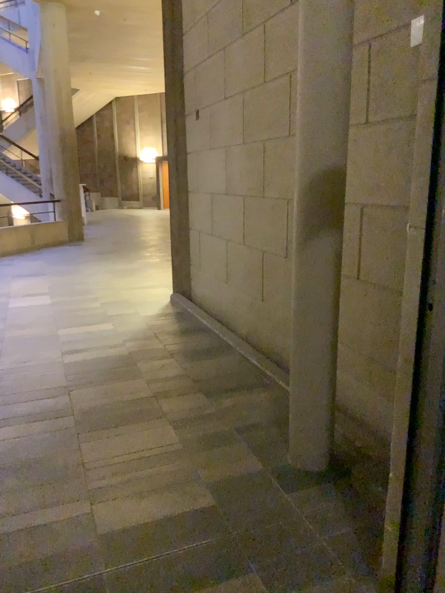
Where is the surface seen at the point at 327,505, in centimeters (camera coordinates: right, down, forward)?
(45, 92, 210)

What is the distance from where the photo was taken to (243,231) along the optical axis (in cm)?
400

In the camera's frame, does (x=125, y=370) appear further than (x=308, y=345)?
Yes

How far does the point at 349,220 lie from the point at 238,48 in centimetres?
199

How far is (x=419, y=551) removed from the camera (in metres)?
1.32

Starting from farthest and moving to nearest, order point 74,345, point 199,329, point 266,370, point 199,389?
point 199,329 > point 74,345 > point 266,370 > point 199,389

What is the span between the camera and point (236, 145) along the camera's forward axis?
157 inches

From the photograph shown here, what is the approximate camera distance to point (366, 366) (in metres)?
2.67

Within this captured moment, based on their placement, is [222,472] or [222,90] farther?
[222,90]

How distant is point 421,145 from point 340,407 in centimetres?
175

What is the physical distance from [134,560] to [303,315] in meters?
1.18

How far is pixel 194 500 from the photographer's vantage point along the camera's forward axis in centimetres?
214

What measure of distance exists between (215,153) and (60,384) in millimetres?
2408

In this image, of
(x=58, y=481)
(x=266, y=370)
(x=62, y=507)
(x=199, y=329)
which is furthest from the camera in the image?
(x=199, y=329)

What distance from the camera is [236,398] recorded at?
3141 millimetres

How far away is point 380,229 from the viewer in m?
2.45

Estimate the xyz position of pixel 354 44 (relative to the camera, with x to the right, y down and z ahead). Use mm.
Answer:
(619, -1144, 2295)

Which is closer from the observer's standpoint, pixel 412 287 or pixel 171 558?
pixel 412 287

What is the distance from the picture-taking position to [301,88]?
2.00m

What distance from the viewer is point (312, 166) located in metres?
2.05

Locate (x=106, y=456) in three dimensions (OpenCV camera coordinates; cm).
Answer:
(-58, 84, 248)

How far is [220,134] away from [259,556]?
342 cm

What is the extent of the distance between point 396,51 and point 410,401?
1630 mm
